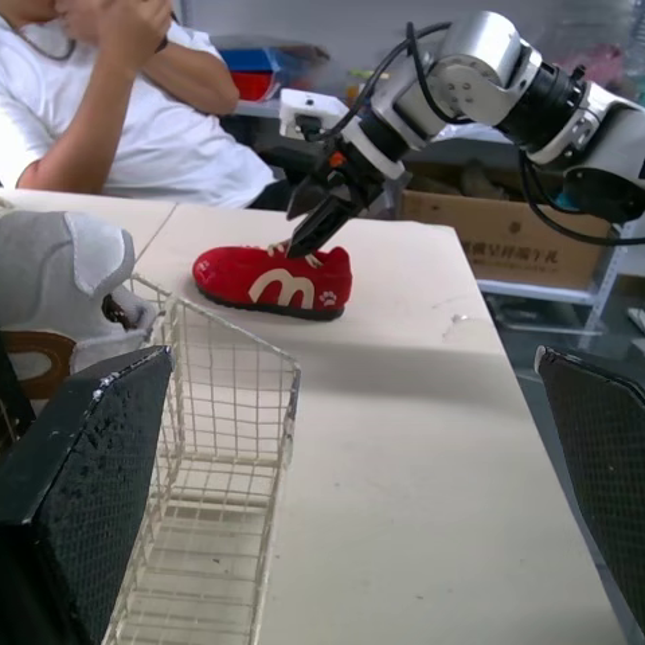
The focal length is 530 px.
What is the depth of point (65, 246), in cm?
19.1
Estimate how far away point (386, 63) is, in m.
0.387
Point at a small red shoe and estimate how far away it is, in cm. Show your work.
Location: (249, 278)
Edge pixels: (193, 274), (351, 285)
Apparent span = √((351 − 193)² + (285 − 274)²) = 158 px
Physical span ≈ 14.5 cm
Distance = focal length × physical span / apparent span = 530 × 14.5 / 158 = 48.6 cm
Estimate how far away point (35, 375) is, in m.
0.197
